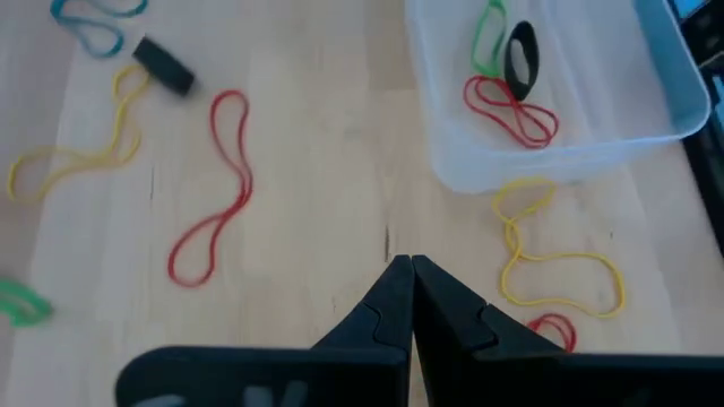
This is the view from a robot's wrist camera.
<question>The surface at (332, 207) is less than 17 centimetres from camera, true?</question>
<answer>no</answer>
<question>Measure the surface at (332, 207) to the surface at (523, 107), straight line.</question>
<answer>161 millimetres</answer>
